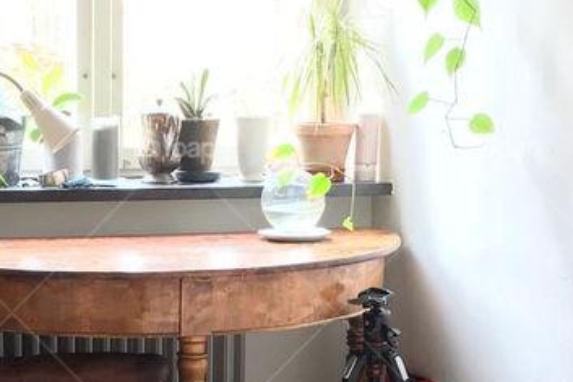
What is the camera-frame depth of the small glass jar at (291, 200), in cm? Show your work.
Edges: (291, 159), (291, 240)
Actual size across the view ~ 19.1 cm
Size in pixels = 240 - 159 = 81 px
Focal length ~ 1600 px
Distance = focal length * actual size / size in pixels = 1600 * 19.1 / 81 = 377.3 cm
